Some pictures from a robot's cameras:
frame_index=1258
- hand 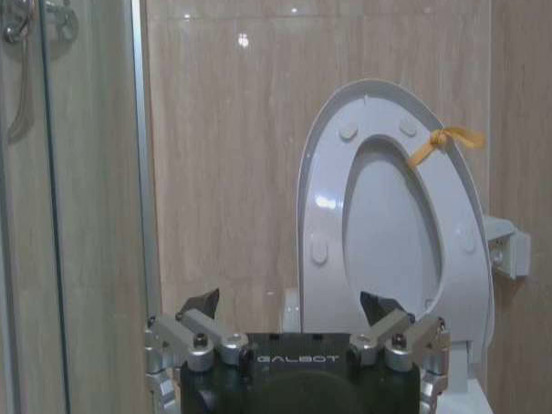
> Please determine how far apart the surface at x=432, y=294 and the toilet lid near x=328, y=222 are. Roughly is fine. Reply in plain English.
The vector from the surface at x=432, y=294 to the toilet lid near x=328, y=222 has a length of 249 mm.
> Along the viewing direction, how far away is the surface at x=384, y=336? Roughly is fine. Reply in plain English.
As far as I can tell, the surface at x=384, y=336 is 146 mm from the camera.
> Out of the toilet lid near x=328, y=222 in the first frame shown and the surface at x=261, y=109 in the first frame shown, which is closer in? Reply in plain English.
Of the toilet lid near x=328, y=222 in the first frame shown and the surface at x=261, y=109 in the first frame shown, the shallower in depth is the toilet lid near x=328, y=222 in the first frame shown.
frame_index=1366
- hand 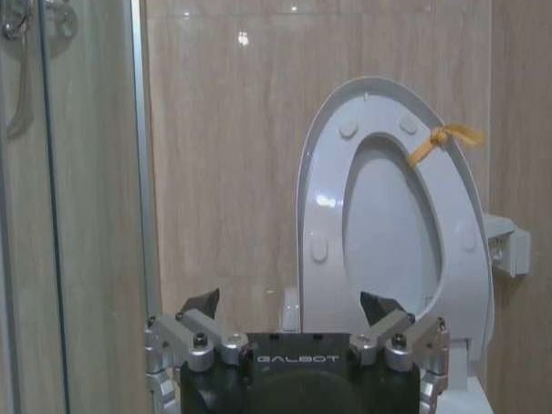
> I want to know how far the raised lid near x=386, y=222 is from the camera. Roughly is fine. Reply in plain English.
In this image, the depth of the raised lid near x=386, y=222 is roughly 641 mm.
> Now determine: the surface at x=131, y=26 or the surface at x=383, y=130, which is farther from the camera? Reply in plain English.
Of the surface at x=131, y=26 and the surface at x=383, y=130, the more distant from the viewpoint is the surface at x=131, y=26.
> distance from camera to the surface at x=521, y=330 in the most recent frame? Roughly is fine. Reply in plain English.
Measured from the camera, the surface at x=521, y=330 in the most recent frame is 842 mm away.
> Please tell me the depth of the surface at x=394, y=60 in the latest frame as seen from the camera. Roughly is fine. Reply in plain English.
As far as I can tell, the surface at x=394, y=60 in the latest frame is 903 mm from the camera.
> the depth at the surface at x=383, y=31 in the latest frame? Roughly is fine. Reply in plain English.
The camera is separated from the surface at x=383, y=31 in the latest frame by 898 mm.
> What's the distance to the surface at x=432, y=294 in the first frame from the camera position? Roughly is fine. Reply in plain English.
The surface at x=432, y=294 in the first frame lies at roughly 611 mm from the camera.
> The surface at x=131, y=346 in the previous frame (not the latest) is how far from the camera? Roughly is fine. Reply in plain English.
The z-distance from the camera to the surface at x=131, y=346 in the previous frame (not the latest) is 851 mm.
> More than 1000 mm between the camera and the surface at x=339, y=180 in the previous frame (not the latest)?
nope
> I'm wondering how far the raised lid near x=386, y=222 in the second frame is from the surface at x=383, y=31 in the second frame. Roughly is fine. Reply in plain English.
The segment joining the surface at x=383, y=31 in the second frame and the raised lid near x=386, y=222 in the second frame has a length of 504 mm.
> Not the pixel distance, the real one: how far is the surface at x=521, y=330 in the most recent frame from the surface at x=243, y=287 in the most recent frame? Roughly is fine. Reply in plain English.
A string stretched from the surface at x=521, y=330 in the most recent frame to the surface at x=243, y=287 in the most recent frame would measure 814 mm.
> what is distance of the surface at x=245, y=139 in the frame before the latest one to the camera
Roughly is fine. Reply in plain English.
The surface at x=245, y=139 in the frame before the latest one is at a depth of 900 mm.
